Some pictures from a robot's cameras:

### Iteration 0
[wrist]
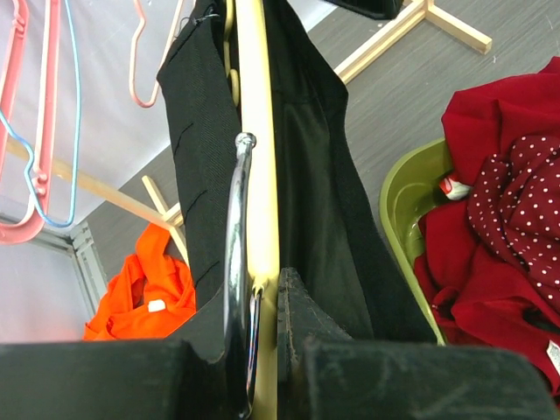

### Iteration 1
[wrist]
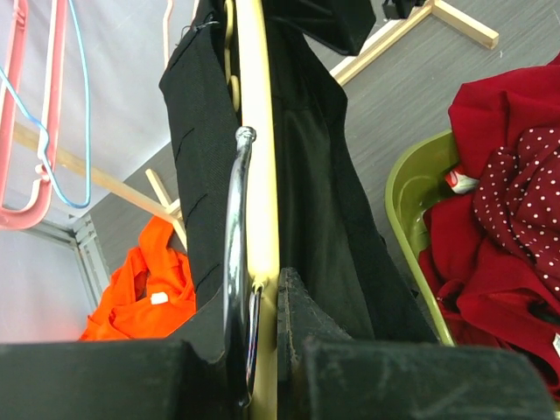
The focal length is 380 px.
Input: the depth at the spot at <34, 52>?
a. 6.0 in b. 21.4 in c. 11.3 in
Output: b
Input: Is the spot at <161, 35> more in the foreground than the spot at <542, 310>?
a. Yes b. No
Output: b
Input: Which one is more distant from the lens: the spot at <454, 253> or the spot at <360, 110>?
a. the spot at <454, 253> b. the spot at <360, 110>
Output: b
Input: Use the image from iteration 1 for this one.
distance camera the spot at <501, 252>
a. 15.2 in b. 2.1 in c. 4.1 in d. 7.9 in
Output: a
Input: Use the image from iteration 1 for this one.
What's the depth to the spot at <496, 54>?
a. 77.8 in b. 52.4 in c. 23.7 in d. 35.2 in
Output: c
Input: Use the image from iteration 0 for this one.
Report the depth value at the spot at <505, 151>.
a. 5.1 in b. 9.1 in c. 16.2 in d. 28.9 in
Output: c
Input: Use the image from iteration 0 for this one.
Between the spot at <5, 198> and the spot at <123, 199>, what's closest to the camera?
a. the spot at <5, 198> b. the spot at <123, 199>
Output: b
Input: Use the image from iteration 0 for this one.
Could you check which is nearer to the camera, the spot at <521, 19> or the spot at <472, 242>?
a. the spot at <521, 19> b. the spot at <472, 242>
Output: b
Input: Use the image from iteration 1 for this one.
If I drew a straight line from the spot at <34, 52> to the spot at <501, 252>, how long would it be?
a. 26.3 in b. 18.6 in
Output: a
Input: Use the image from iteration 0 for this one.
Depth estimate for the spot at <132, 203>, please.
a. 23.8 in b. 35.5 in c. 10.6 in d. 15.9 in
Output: a
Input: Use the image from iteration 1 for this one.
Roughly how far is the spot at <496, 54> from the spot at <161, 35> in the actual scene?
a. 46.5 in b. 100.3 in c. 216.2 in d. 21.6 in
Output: d
